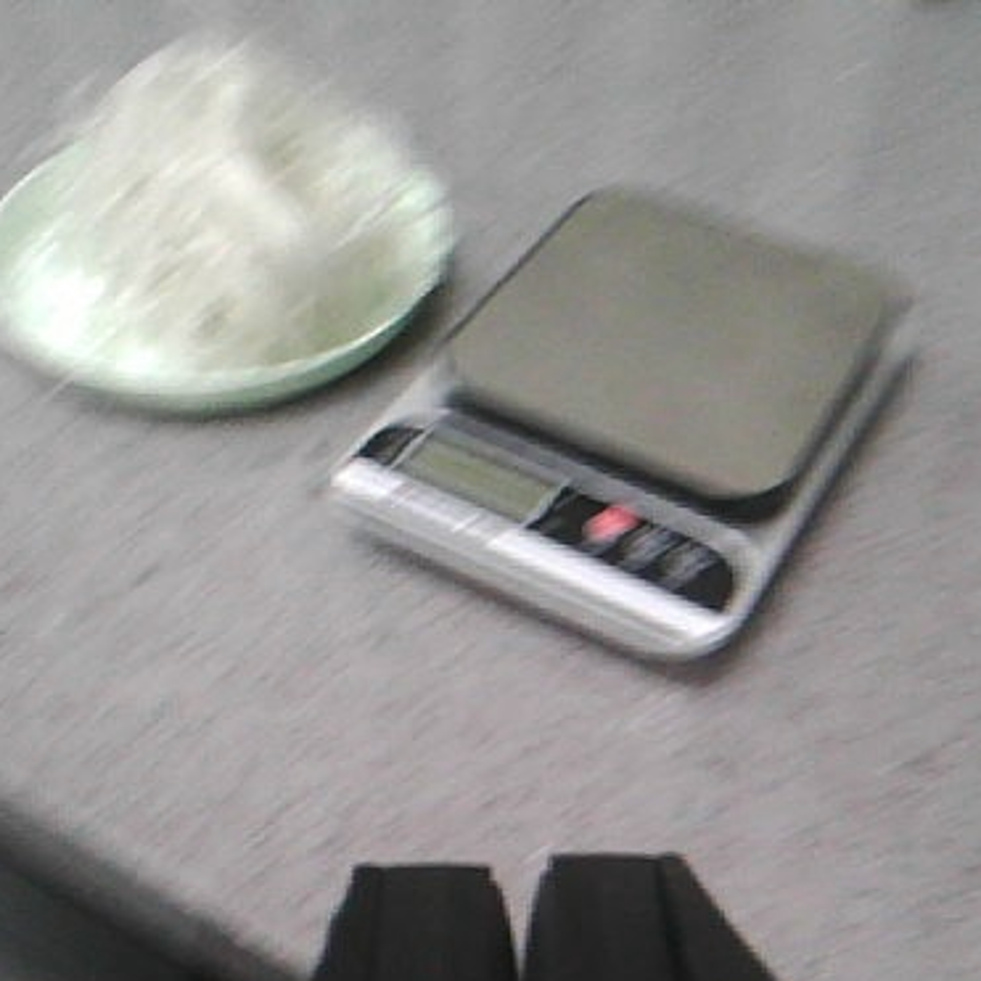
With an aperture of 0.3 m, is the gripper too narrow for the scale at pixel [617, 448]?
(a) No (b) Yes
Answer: a
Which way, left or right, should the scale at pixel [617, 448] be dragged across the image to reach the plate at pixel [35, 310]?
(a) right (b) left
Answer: b
